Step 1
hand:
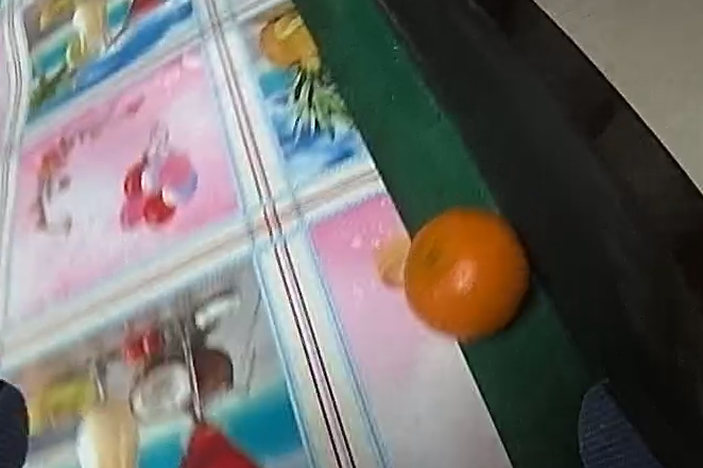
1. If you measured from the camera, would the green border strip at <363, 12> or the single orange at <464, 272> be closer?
The single orange.
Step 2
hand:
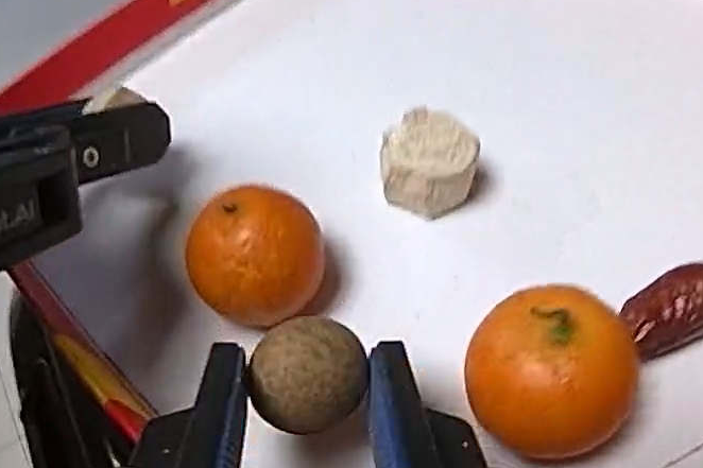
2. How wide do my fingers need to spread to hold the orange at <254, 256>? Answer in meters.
0.033 m.
